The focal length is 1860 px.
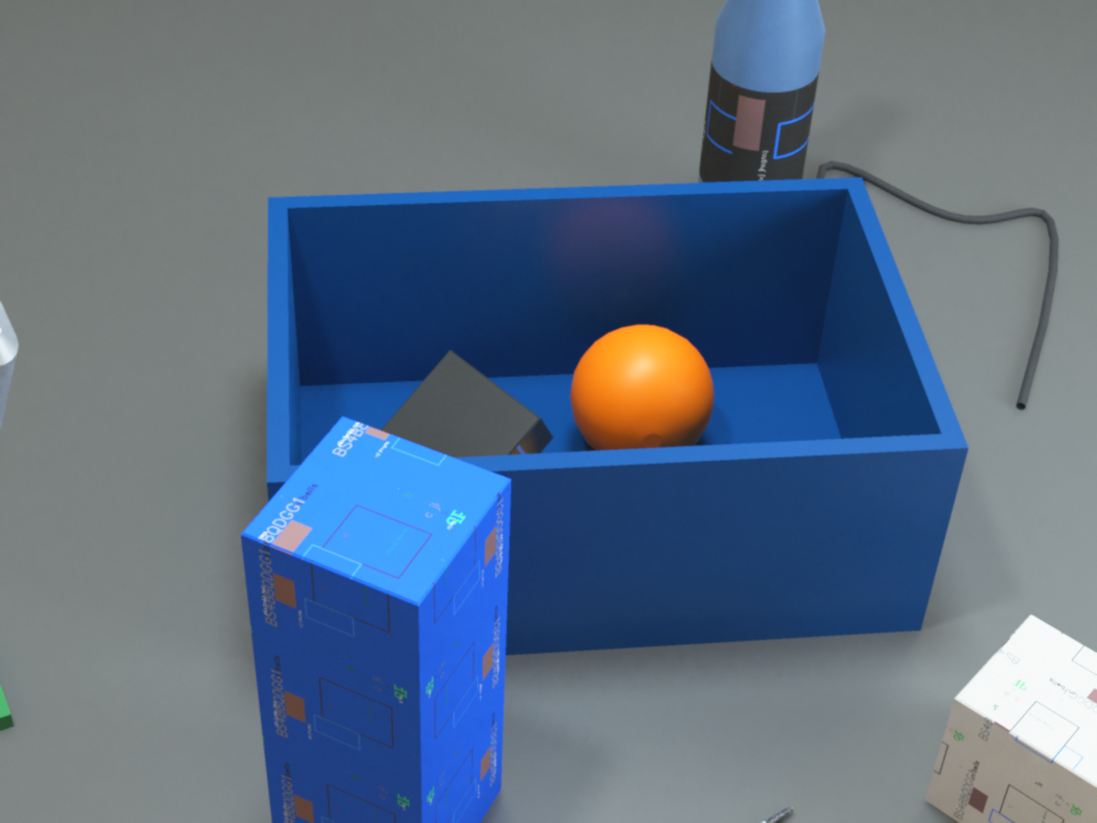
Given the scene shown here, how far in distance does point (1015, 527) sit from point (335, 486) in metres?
0.410

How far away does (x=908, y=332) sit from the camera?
0.859 metres

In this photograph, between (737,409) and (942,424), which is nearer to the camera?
(942,424)

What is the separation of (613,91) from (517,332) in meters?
0.295

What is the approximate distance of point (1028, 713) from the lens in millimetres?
758

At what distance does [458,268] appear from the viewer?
94.8cm

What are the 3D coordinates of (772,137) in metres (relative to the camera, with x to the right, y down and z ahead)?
(0.125, -0.152, 1.033)

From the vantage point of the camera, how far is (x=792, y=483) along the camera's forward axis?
80.6cm

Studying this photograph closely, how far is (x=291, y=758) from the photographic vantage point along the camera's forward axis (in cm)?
73.2

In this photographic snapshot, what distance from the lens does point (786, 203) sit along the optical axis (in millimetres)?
943

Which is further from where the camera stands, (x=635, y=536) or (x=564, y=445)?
(x=564, y=445)

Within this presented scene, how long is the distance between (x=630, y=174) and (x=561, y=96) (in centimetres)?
9.5

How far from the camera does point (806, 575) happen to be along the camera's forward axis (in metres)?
0.848

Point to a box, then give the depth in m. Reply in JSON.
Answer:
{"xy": [380, 633], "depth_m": 0.652}

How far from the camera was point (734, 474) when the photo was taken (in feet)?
2.618

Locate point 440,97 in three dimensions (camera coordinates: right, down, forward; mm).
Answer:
(-70, -203, 1205)

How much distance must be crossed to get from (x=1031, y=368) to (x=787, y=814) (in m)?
0.337

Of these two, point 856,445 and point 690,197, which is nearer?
point 856,445
